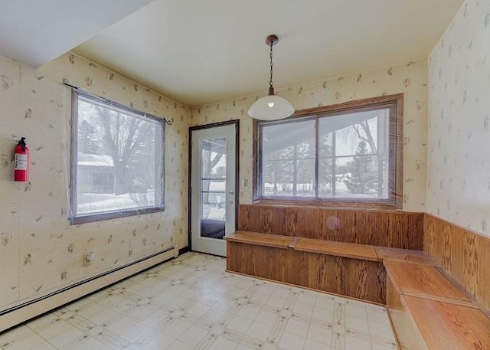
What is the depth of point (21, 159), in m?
1.78
